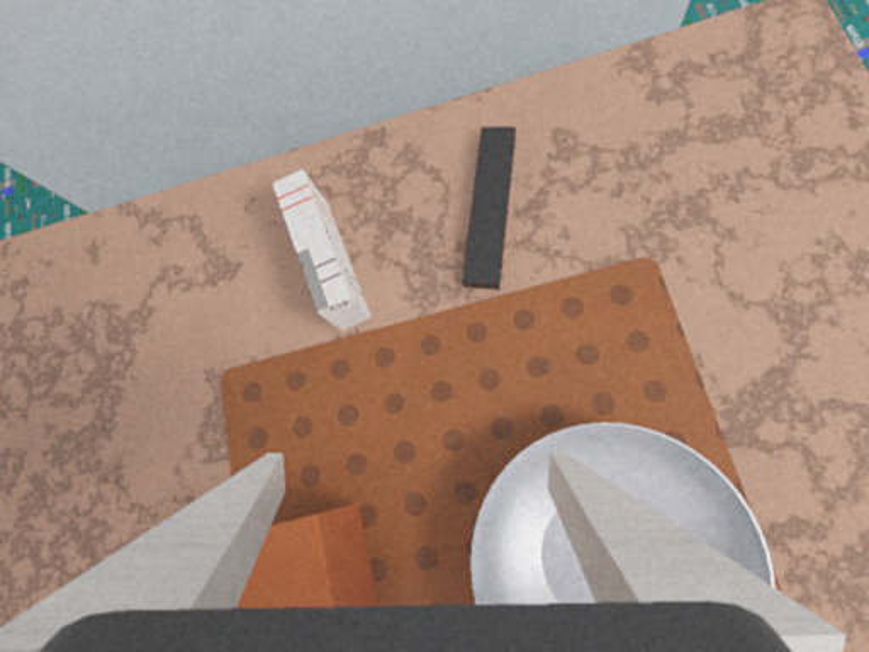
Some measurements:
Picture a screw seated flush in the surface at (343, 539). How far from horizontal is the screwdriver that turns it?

About 0 deg

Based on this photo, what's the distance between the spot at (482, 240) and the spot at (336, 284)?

About 0.109 m

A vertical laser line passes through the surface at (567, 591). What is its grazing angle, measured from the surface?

About 90 deg

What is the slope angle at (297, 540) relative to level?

About 0 deg

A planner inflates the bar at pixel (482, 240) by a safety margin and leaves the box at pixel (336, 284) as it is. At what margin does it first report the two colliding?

About 0.071 m

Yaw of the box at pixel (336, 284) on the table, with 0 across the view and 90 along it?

About 68 deg

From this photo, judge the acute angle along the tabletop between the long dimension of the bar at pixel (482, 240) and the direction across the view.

About 83 deg

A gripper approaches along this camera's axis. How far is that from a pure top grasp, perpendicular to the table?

About 17 deg

